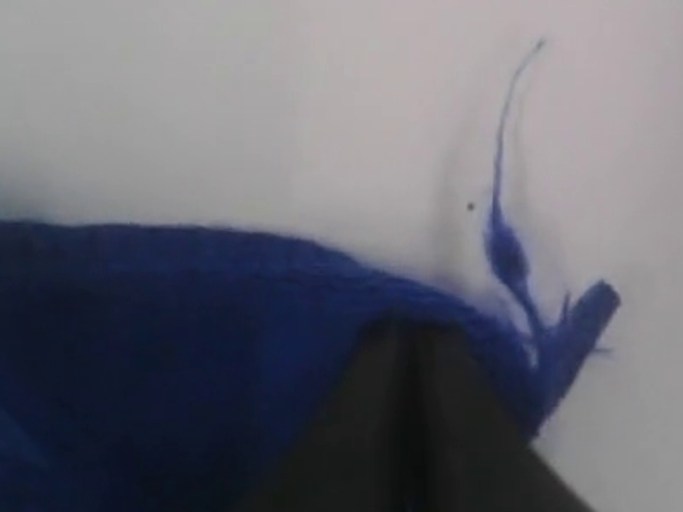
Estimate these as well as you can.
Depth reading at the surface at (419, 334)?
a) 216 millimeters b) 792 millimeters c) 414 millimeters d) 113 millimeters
d)

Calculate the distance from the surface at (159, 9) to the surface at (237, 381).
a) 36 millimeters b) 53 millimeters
b)

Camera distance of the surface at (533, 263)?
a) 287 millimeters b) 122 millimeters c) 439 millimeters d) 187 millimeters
b)

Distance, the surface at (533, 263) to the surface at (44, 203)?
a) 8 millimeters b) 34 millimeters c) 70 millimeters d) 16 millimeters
c)

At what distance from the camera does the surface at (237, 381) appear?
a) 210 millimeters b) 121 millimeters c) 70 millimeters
b)

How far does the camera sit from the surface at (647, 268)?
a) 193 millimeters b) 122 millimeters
b)

